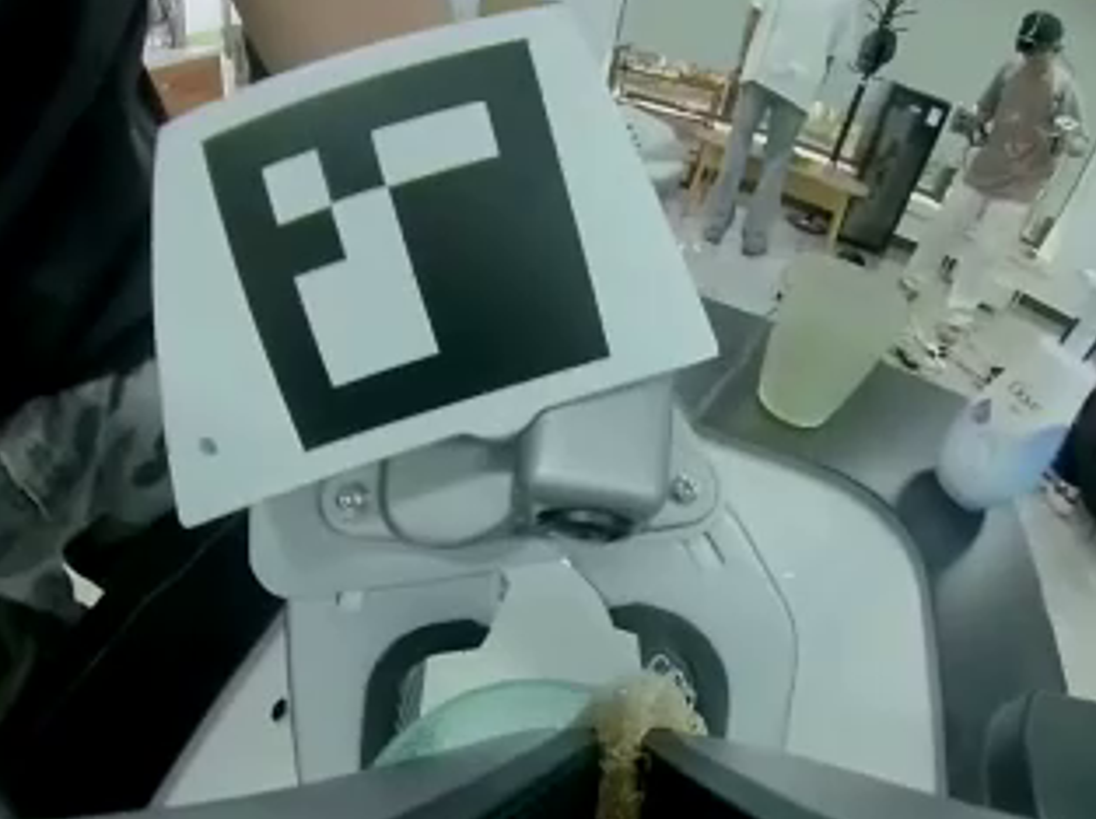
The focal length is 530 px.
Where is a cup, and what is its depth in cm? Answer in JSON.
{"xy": [842, 309], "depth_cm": 30.2}
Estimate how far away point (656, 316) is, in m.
0.100
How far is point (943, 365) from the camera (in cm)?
220.8
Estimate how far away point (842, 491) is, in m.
0.338
